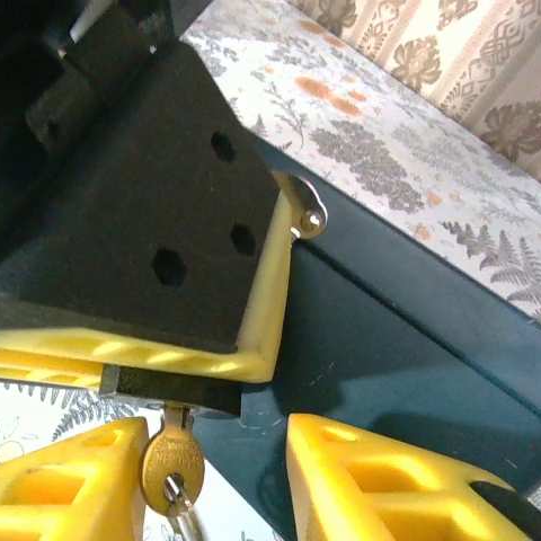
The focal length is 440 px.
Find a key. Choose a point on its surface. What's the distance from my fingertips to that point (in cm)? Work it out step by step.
Where the fingertips would meet: at (219, 437), depth ≈ 9.3 cm
Key: at (171, 455), depth ≈ 8.2 cm
Forward = object depth - fingertip depth = 8.2 - 9.3 = -1.1 cm
Right of the fingertips ≈ -0.9 cm
Down from the fingertips ≈ -0.1 cm
Straight-line distance = sqrt(forward^2 + right^2 + down^2) = sqrt((-1.1)^2 + (-0.9)^2 + (-0.1)^2) = 1.4 cm
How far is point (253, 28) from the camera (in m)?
0.534
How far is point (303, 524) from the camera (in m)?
0.082
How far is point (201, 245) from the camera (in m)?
0.068
